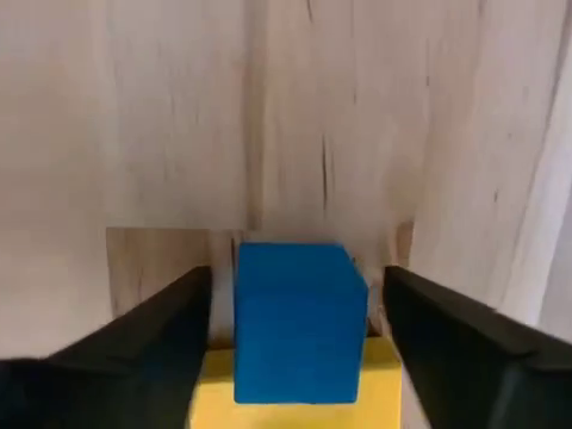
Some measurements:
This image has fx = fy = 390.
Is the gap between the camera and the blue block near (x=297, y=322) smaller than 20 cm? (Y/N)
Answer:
Y
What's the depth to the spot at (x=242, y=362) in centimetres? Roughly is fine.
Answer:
9 cm
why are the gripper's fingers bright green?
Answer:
they're not green, they're black
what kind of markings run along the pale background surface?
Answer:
it has grain lines and a few dark streaks running mostly up and down the photo.
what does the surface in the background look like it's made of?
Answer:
wood
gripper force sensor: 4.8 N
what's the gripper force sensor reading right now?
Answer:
4.8 N
